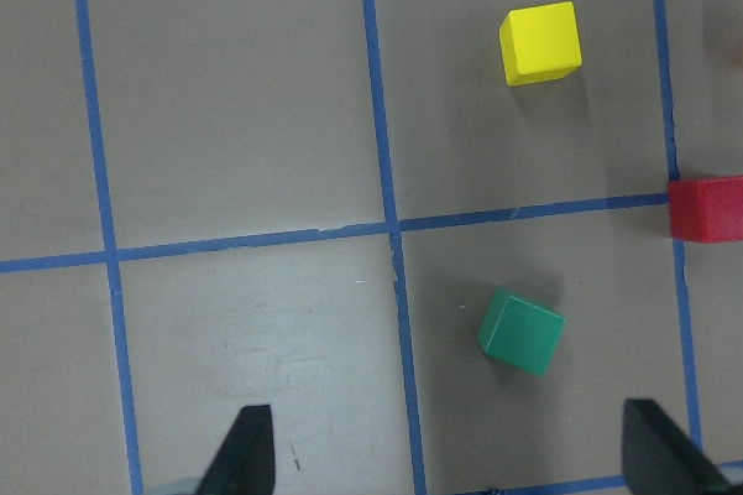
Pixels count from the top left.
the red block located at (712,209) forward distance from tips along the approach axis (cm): 28.4
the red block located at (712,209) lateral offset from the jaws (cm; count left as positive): -22.5
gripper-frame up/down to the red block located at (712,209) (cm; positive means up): +2.5
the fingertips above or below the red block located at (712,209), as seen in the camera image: below
